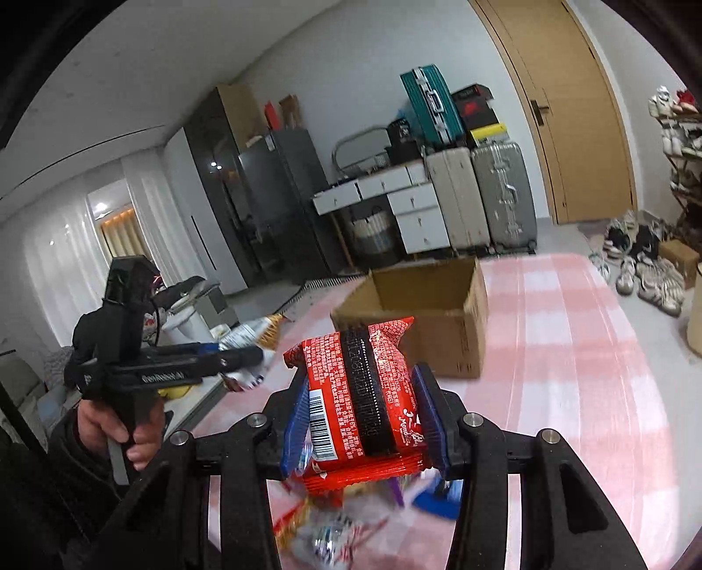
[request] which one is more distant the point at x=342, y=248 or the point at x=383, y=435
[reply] It would be the point at x=342, y=248.
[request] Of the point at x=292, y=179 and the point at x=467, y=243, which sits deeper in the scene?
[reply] The farther one is the point at x=292, y=179.
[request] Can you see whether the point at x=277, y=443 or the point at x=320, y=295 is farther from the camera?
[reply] The more distant is the point at x=320, y=295.
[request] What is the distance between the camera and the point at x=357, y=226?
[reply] Roughly 2.08 m from the viewpoint.
